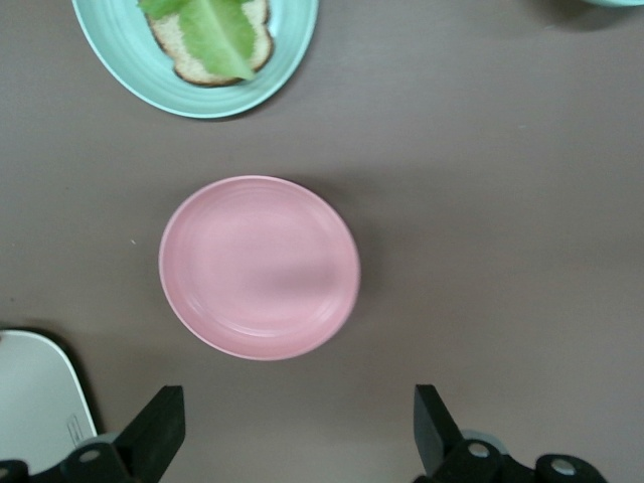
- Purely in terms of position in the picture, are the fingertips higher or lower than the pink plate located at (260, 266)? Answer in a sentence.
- In the picture, the fingertips appear lower than the pink plate located at (260, 266).
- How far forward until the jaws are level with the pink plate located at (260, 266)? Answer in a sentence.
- Along the gripper's pointing direction, the pink plate located at (260, 266) lies ahead of the fingertips by 25.0 centimetres.
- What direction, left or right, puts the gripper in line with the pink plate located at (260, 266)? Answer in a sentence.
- To bring the tool in line with the pink plate located at (260, 266), nudge it left.
